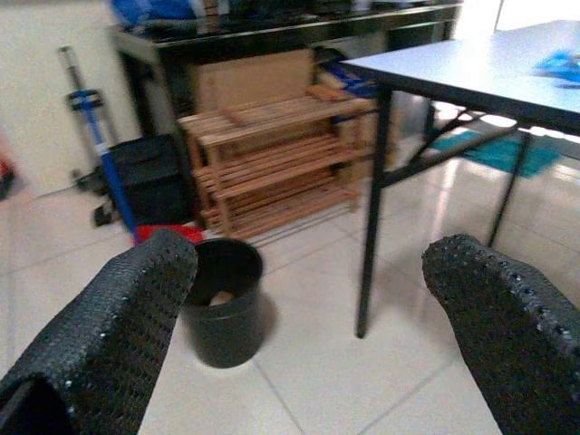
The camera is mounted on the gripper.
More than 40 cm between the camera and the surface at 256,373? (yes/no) Yes
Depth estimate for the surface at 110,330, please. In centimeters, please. 6.0
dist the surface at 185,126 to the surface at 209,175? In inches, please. 7.0
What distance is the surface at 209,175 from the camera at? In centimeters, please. 122.1
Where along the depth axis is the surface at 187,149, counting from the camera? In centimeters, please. 122.0
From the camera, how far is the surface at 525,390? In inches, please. 2.6
